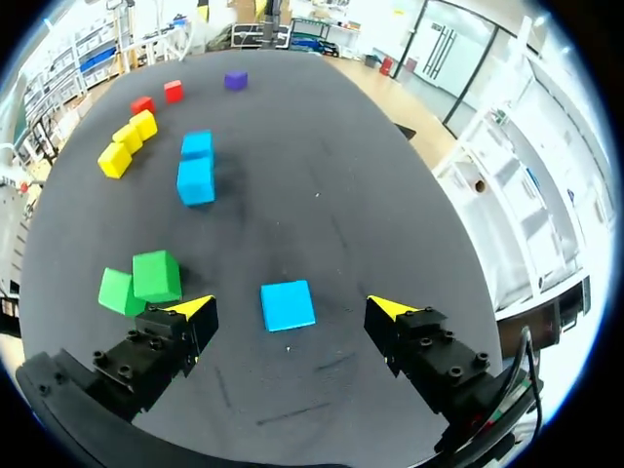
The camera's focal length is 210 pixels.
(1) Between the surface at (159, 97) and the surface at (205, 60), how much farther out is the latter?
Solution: About 0.110 metres
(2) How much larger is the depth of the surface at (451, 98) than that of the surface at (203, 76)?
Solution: About 1.834 metres
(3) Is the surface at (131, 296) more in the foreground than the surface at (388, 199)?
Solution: Yes
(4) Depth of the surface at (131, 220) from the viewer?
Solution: About 0.155 metres
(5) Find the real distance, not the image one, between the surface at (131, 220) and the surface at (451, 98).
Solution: About 3.936 metres
